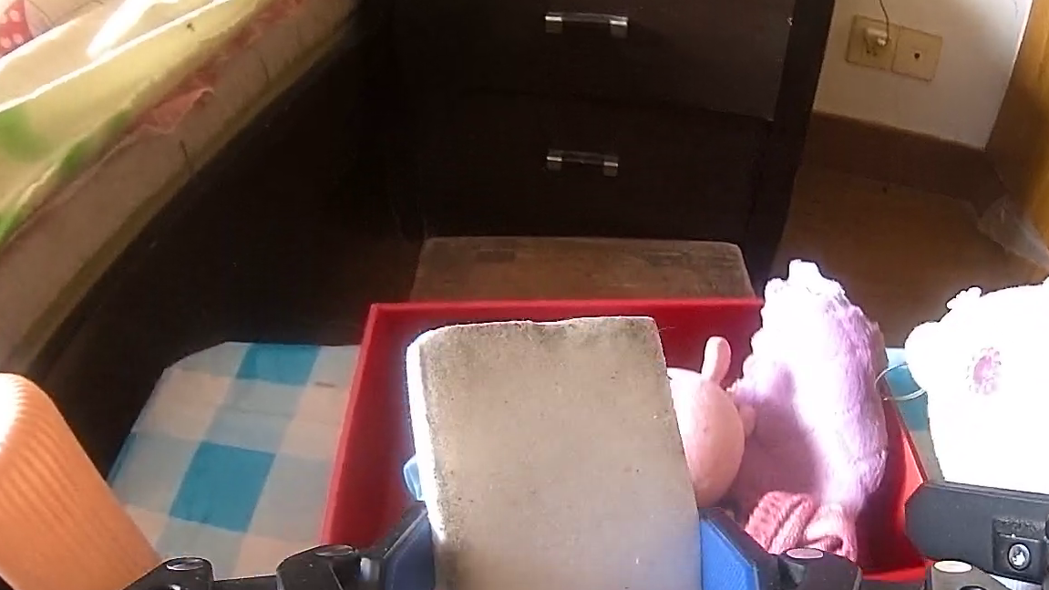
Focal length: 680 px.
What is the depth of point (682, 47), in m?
0.675
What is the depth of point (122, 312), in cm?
40.7
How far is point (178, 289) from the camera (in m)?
0.470
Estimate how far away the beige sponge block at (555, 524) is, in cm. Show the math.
Real size ≈ 5.2 cm
Edges: (435, 543), (694, 504)
Size in the image = sqrt((694 - 435)^2 + (543 - 504)^2) = 262 px
Depth = focal length * real size / size in the image = 680 * 5.2 / 262 = 13.5 cm
